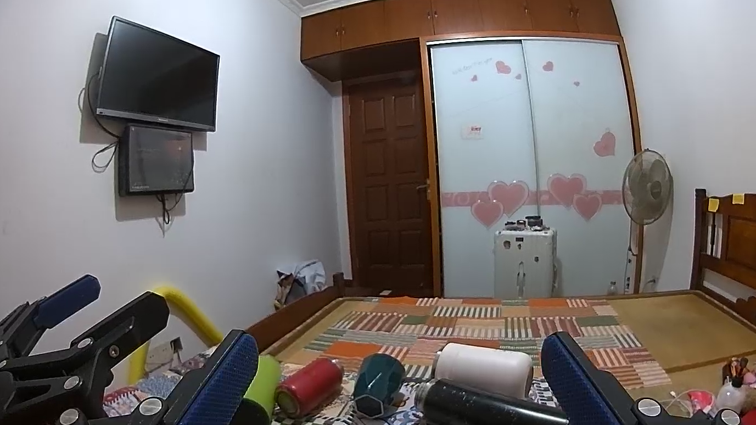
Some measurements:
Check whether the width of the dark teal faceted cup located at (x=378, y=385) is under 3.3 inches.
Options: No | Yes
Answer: Yes
